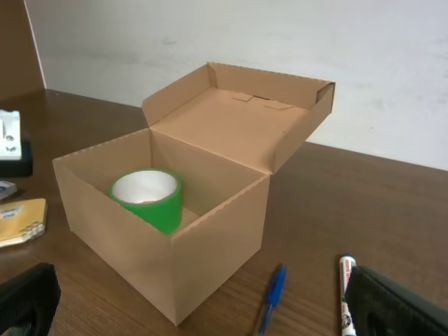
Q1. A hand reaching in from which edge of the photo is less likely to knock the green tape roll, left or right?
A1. Right

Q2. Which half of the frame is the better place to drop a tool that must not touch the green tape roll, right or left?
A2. Right

